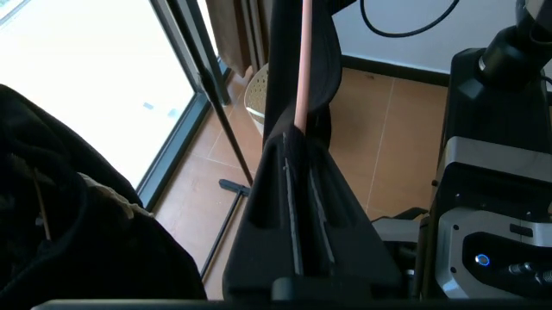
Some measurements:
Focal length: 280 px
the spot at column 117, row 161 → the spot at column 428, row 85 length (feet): 5.3
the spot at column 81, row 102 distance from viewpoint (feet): 3.3
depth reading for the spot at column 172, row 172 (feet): 4.7
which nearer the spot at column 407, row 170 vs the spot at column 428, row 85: spot at column 407, row 170
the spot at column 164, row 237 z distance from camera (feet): 1.7
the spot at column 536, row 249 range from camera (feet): 1.2
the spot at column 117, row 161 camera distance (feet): 4.0
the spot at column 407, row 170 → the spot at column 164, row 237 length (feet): 3.8
